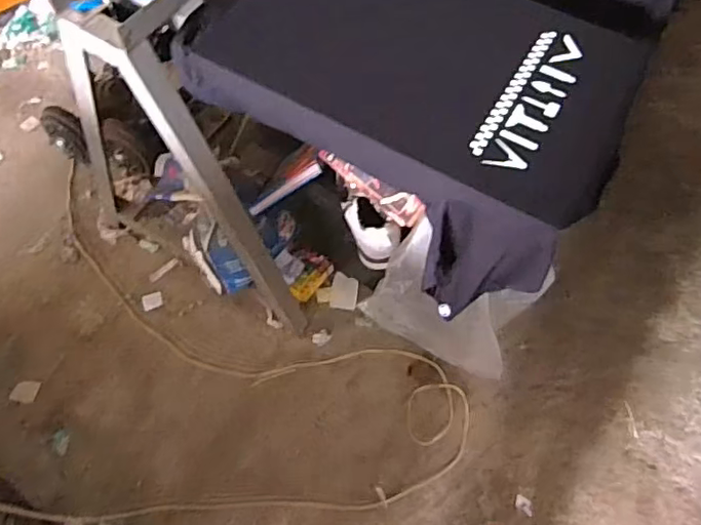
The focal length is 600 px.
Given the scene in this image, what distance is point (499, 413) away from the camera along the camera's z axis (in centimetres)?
166.0

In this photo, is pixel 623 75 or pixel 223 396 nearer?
pixel 623 75

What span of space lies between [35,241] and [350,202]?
1164mm

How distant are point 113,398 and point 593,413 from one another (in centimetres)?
131.6

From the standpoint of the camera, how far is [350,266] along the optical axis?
181.0 cm

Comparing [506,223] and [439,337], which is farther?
[439,337]

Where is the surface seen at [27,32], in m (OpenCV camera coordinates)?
(-1.291, -0.921, 2.308)

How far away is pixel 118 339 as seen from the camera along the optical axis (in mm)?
1761

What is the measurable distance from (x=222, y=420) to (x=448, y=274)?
0.942 meters

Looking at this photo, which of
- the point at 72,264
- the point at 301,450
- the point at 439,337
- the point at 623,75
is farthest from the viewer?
the point at 72,264

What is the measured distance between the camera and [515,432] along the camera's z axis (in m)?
1.654

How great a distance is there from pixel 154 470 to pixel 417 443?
0.704 metres

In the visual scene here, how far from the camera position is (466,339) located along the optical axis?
131.2cm

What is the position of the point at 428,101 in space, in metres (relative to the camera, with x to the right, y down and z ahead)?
(0.119, -0.247, 0.898)

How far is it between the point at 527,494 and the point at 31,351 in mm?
1400

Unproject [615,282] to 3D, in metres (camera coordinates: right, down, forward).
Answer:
(0.859, 0.060, 1.979)

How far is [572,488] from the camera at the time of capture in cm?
161.7

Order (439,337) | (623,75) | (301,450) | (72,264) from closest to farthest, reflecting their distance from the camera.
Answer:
(623,75), (439,337), (301,450), (72,264)

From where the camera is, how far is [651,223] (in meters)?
2.224

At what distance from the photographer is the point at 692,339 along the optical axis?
1.809 metres

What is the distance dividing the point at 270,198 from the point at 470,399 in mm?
775

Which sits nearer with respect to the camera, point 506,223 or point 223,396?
point 506,223

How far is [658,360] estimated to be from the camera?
1.667 m
